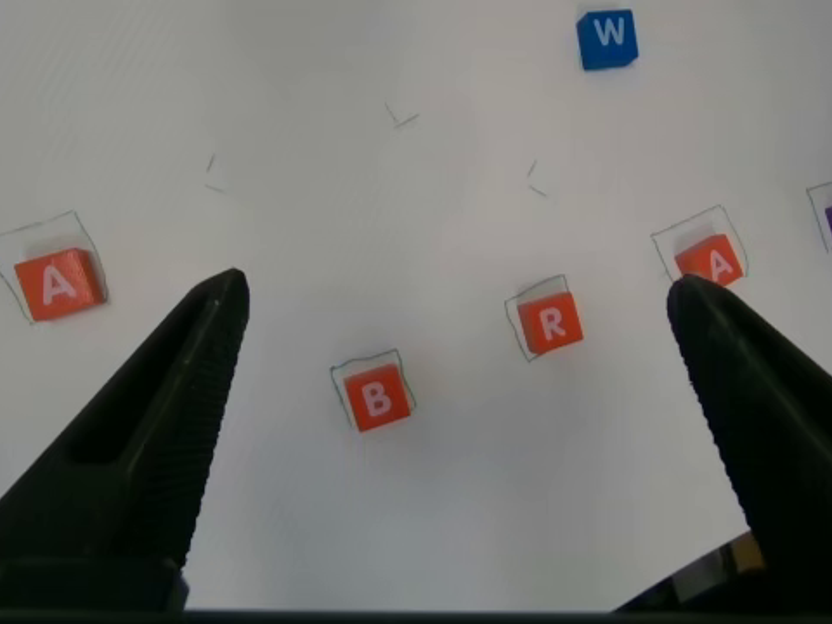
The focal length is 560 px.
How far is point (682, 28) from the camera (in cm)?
35.7
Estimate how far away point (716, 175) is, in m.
0.362
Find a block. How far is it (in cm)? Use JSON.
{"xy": [58, 278], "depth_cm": 27.3}
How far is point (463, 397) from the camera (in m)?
0.329
